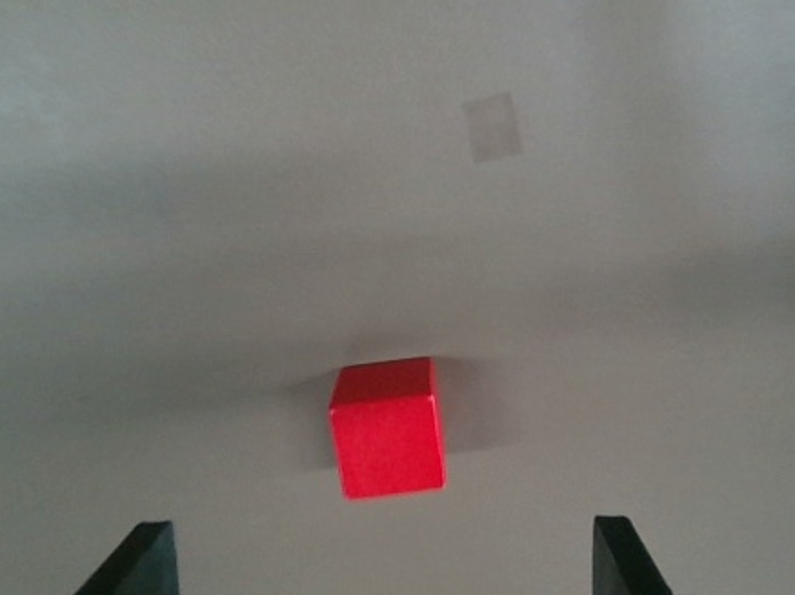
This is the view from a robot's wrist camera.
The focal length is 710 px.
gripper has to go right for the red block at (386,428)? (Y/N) N
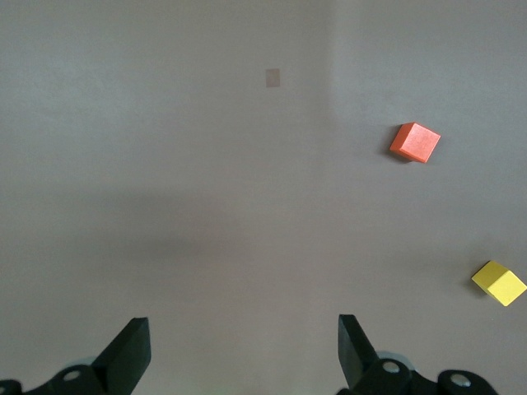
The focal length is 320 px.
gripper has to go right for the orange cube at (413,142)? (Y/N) Y
